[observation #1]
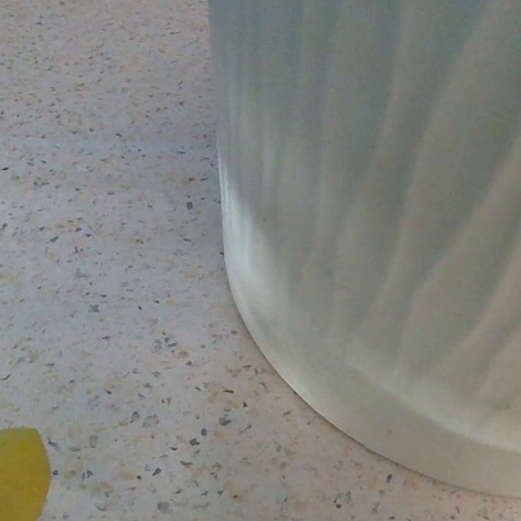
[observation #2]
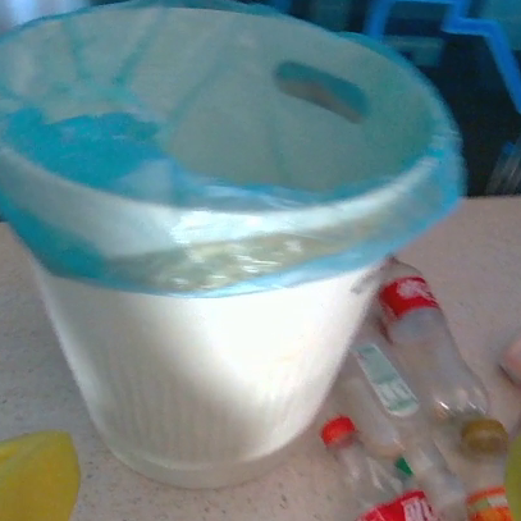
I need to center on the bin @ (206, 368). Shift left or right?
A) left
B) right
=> A)
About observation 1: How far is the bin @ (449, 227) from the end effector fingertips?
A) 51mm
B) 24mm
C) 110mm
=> A)
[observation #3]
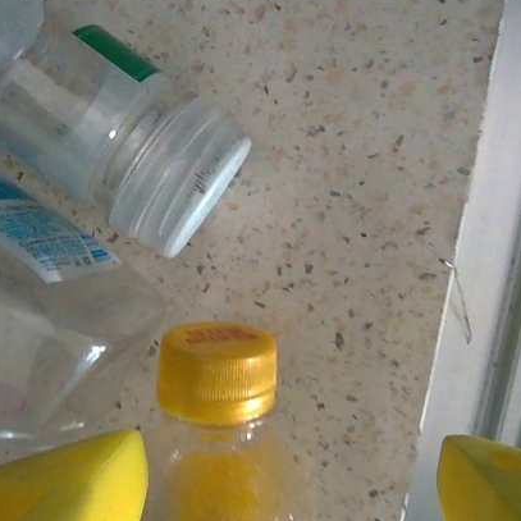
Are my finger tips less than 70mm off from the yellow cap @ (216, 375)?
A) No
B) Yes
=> B)
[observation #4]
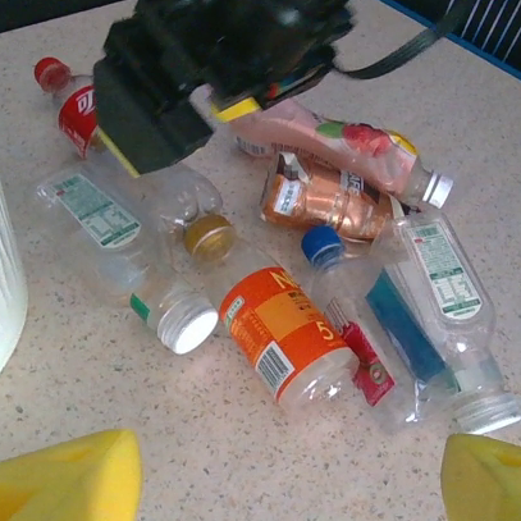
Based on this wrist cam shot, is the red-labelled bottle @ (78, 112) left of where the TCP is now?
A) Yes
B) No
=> A)
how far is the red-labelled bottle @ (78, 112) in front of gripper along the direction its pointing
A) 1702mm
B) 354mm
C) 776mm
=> B)
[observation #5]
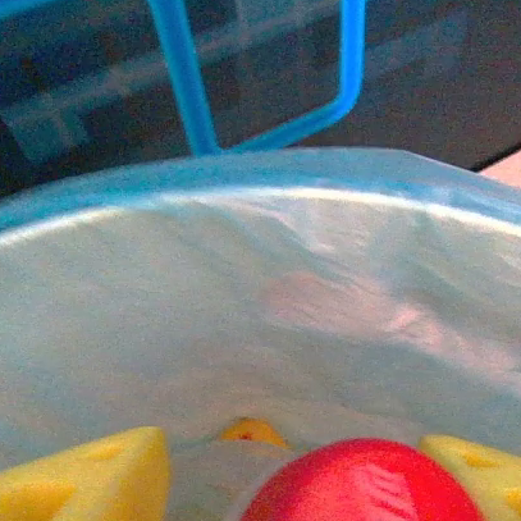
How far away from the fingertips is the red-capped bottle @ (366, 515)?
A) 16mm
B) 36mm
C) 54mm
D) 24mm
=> B)
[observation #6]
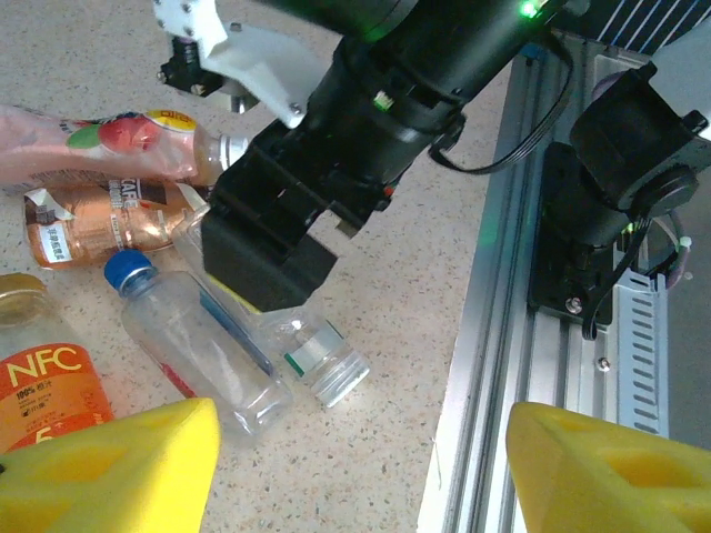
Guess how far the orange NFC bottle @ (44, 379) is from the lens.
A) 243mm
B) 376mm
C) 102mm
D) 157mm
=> A)
